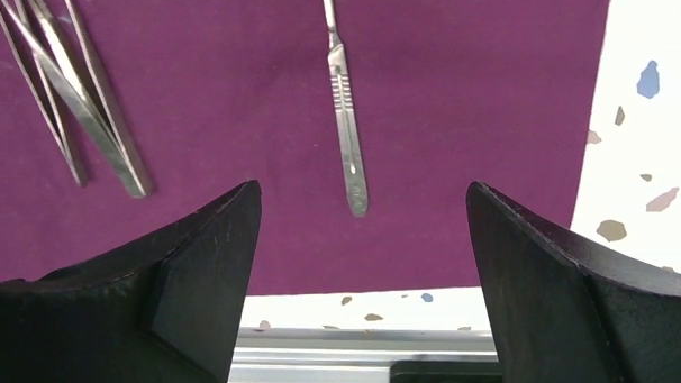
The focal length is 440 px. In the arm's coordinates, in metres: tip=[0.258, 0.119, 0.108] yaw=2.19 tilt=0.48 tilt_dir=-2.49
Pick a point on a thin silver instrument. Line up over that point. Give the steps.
Thin silver instrument: pixel (356, 193)
Spot straight below the gripper: (368, 102)
Gap right in the picture ≈ -0.007 m
Gap up in the picture ≈ -0.059 m
Picture right, in the arm's axes = (cos(yaw), sin(yaw)) = (cos(2.19), sin(2.19)) = (-0.580, 0.814)
Picture up, in the arm's axes = (-sin(yaw), cos(yaw)) = (-0.814, -0.580)
Move = gap right × picture right + gap up × picture up = -0.007 × (-0.580, 0.814) + (-0.059) × (-0.814, -0.580) = (0.052, 0.029) m
New position = tip + move = (0.258, 0.119) + (0.052, 0.029) = (0.310, 0.148) m
Length of the move = √(0.052² + 0.029²) = 0.060 m
Lined up before the move (within 0.02 m)? 0.060 ≥ 0.02, so no
